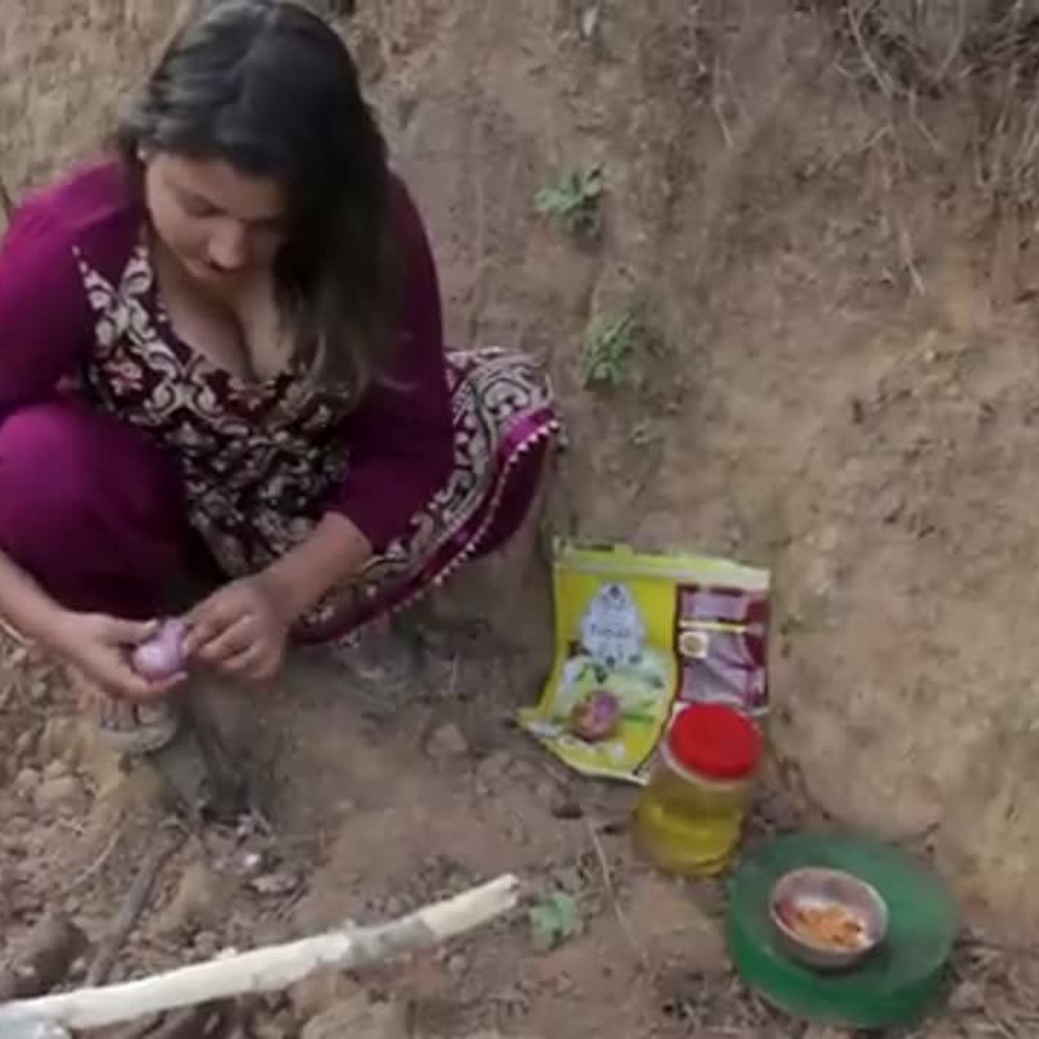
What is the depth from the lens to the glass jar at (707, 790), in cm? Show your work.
Edge pixels: (728, 705), (671, 871)
Physical size parallel to the image plane ~ 18.5 cm
Apparent size = sqrt((728 - 671)**2 + (871 - 705)**2) = 176 px
Focal length ~ 2090 px
Depth = focal length * physical size / apparent size = 2090 * 18.5 / 176 = 219.7 cm
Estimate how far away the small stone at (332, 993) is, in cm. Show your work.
Edge pixels: (293, 1006), (354, 978)
Physical size parallel to the image plane ~ 6.5 cm
Apparent size = sqrt((354 - 293)**2 + (1006 - 978)**2) = 67 px
Depth = focal length * physical size / apparent size = 2090 * 6.5 / 67 = 202.8 cm
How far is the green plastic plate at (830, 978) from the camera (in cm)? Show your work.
Edge pixels: (724, 925), (959, 925)
Physical size parallel to the image plane ~ 23.8 cm
Apparent size = 959 - 724 = 235 px
Depth = focal length * physical size / apparent size = 2090 * 23.8 / 235 = 211.7 cm
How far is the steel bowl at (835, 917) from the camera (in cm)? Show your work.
Edge pixels: (768, 915), (888, 915)
Physical size parallel to the image plane ~ 12.3 cm
Apparent size = 888 - 768 = 120 px
Depth = focal length * physical size / apparent size = 2090 * 12.3 / 120 = 214.2 cm
